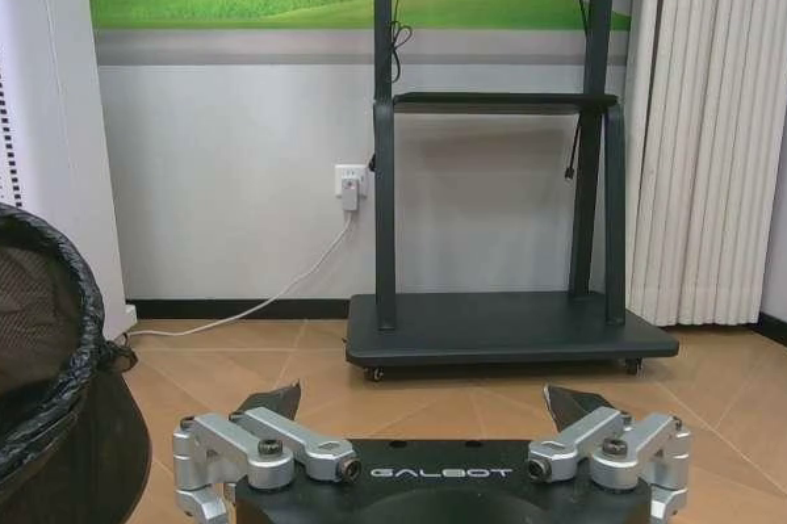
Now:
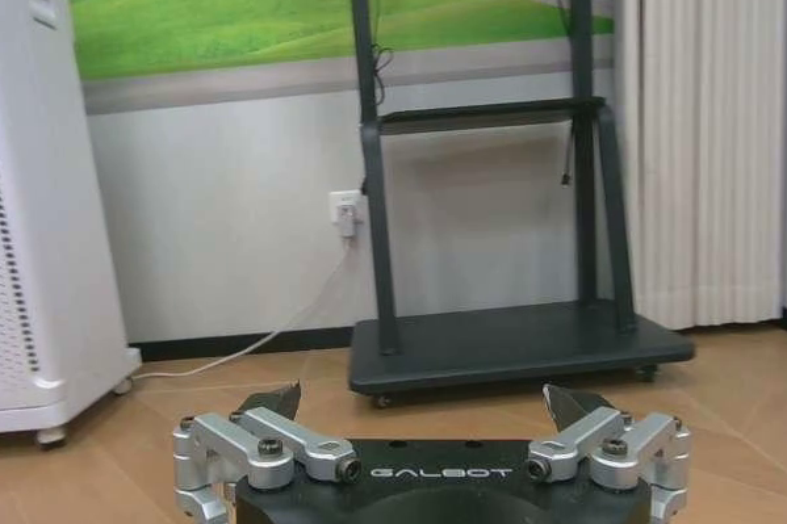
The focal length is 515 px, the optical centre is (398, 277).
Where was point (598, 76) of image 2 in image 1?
[611, 73]
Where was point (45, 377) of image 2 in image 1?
hidden
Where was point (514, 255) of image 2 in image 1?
[511, 242]
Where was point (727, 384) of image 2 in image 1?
[704, 381]
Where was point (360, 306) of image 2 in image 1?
[357, 280]
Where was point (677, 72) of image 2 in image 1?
[687, 77]
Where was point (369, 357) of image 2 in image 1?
[367, 332]
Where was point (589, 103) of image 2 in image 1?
[602, 100]
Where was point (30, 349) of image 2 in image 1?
hidden
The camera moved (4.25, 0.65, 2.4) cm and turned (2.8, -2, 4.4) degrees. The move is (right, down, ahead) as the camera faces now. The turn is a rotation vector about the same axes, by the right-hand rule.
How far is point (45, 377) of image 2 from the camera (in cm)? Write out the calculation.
In image 1: hidden, so can't triangulate
Estimated depth ≈ 92.2 cm
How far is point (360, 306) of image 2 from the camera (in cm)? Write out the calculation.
In image 1: (357, 280)
Lens distortion: small
Corrected for the turn = (357, 280) rotated by (-2.8, 2, -4.4) degrees = (376, 308)
Shift in x = 376 − 360 = 16 px
Pixels from centre = 376 − 398 = -22 px
Depth = (focal length × move right − pixels from centre × move ahead) ÷ shift = (515 × 4.25 − (-22) × 2.4) ÷ 16 = (2188.75 − (-52.8)) ÷ 16 = 2241.55 ÷ 16 = 140.1 cm
